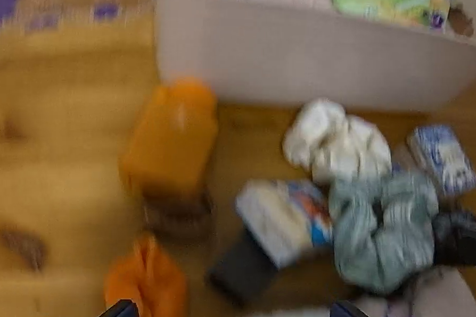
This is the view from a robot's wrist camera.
**In standard image pixel coordinates, would the check x(the green scrunchie) < x(the orange bottle near (x=163, y=160)) pass?**
no

**From the viewpoint of someone looking back toward the camera, is the orange bottle near (x=163, y=160) left of the green scrunchie?**
no

**Tearing strips off a print of this image starting at its top, which of the green scrunchie or the orange bottle near (x=163, y=160) is torn away first?**
the orange bottle

